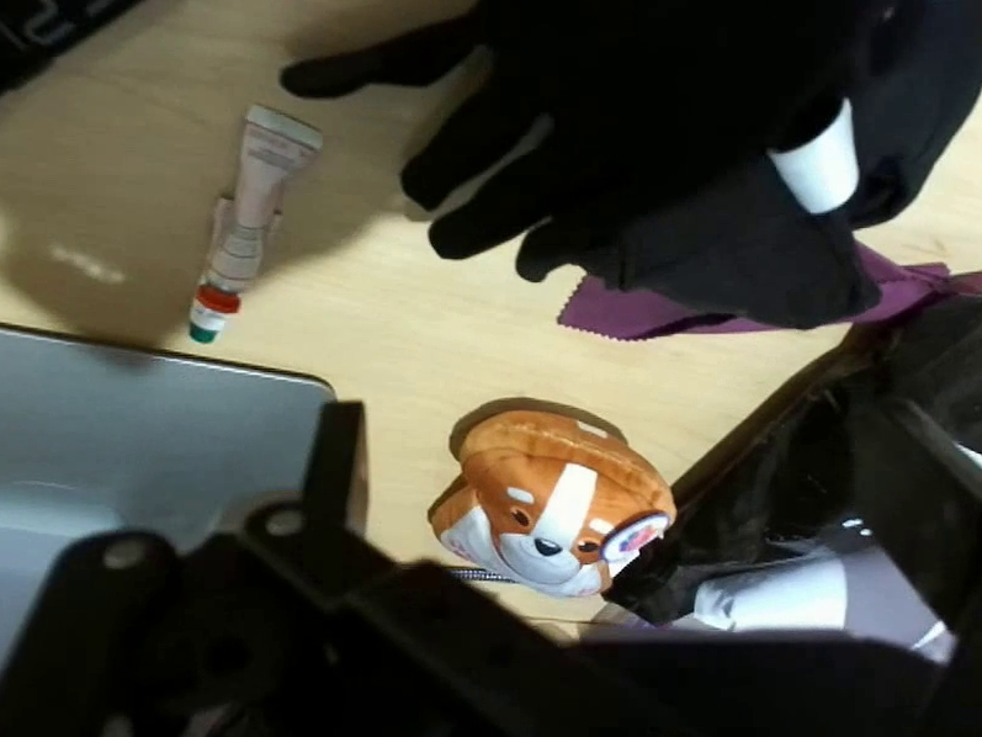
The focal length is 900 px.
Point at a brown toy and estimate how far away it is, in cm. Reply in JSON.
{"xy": [553, 507], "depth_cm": 44.3}
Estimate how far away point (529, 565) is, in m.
0.47
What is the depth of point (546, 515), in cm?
44.5
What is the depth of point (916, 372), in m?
0.41
